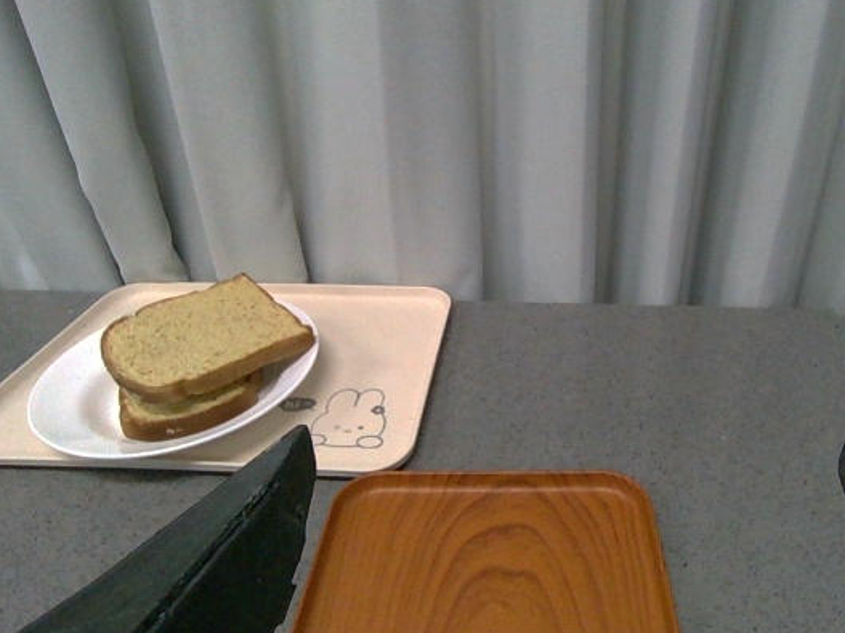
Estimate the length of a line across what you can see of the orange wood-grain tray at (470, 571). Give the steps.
True span ≈ 21.9 cm
Opposite edges: (310, 572), (666, 572)
Span in the image = 666 - 310 = 356 px
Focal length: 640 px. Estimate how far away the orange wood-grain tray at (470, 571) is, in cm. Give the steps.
Depth = focal length * true span / span in the image = 640 * 21.9 / 356 = 39.4 cm
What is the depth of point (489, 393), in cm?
55.6
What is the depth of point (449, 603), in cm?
37.9
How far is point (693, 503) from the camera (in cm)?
44.3
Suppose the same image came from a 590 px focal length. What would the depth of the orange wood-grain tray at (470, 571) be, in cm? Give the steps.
Depth = focal length * true span / span in the image = 590 * 21.9 / 356 = 36.3 cm
